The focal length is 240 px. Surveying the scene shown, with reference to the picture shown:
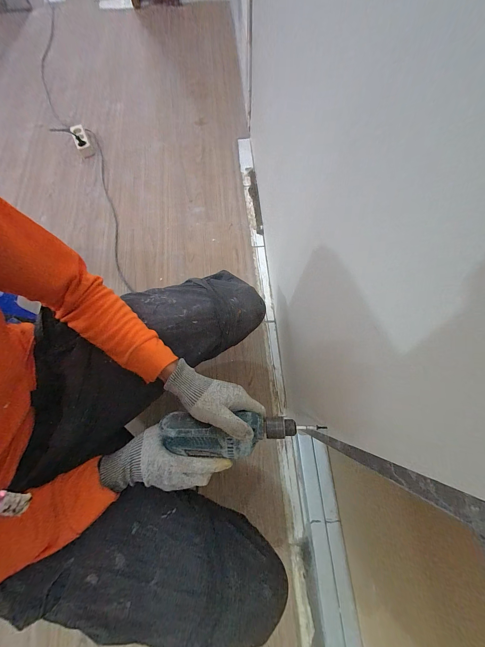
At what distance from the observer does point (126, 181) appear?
1035mm

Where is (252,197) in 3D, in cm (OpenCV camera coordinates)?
(4.3, -53.4, 100.3)

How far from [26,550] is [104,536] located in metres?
0.092

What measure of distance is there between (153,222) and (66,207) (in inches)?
16.91

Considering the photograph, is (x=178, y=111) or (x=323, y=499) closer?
(x=323, y=499)

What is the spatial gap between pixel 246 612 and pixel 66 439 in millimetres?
378

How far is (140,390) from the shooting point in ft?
1.539

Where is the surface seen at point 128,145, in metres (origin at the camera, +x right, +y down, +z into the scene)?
(-0.539, -0.843, 1.120)

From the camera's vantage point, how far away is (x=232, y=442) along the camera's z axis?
1.195ft

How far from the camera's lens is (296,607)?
1.874 feet

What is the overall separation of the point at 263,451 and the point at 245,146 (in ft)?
3.975

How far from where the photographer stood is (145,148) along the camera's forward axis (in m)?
1.098

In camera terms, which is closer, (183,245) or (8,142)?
(183,245)

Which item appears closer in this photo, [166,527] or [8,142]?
[166,527]

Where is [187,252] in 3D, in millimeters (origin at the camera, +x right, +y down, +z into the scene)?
(-206, -267, 892)

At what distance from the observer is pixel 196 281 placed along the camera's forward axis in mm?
540

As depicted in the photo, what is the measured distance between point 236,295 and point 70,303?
30.9 centimetres

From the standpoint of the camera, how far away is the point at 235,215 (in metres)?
0.954

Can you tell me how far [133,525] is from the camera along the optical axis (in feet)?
1.205

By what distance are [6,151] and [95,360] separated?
1292mm

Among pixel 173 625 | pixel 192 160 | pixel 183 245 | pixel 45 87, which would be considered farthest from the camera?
pixel 45 87

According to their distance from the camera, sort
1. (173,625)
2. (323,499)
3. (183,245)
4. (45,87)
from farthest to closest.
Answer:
(45,87), (183,245), (323,499), (173,625)

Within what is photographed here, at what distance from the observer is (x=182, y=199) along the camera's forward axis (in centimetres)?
97.9
